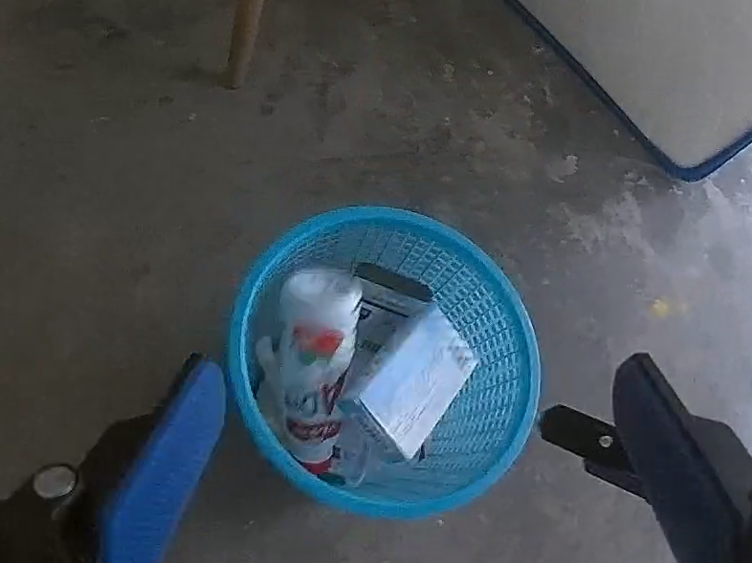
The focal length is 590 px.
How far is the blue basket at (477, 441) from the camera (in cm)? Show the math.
Actual size ≈ 25.0 cm
Edges: (268, 249), (498, 478)
Size in pixels = √((498 − 268)² + (478 − 249)²) = 325 px
Depth = focal length × actual size ÷ size in pixels = 590 × 25.0 ÷ 325 = 45.4 cm
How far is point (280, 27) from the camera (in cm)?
84.1
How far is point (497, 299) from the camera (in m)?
0.53
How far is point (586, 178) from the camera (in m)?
0.93
